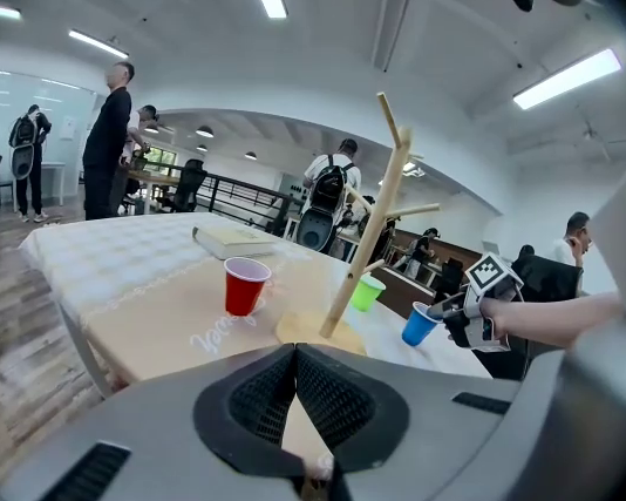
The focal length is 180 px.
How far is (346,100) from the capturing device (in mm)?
2314

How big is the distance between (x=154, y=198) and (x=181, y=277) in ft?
10.657

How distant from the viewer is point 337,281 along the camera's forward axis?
589 mm

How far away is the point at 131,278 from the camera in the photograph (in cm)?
21.6

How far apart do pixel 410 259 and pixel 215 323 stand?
4.326 m

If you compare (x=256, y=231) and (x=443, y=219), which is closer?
(x=256, y=231)

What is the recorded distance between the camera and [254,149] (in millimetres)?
4288

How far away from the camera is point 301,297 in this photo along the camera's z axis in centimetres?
39.9

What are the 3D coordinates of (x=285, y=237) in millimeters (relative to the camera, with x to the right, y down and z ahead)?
(-416, -199, 2665)

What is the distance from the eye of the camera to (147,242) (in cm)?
34.1

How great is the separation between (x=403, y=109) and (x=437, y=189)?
2.908m

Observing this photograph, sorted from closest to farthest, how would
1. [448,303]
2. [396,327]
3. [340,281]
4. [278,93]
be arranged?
[448,303] → [396,327] → [340,281] → [278,93]

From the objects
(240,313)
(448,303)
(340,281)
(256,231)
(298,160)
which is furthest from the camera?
(298,160)

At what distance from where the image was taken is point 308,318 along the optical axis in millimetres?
316

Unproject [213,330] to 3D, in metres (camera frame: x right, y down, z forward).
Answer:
(-0.138, 0.113, 0.213)

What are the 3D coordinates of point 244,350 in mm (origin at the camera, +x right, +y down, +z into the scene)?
(-89, 133, 205)

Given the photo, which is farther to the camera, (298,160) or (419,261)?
(298,160)

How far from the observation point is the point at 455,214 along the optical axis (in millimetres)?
3742

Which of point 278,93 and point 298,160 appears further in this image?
point 298,160

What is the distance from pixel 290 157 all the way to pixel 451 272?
4.494 meters

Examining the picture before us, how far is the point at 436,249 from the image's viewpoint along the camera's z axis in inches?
156.92

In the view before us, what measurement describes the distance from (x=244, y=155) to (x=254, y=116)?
1943 millimetres

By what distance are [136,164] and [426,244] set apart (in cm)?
598.7
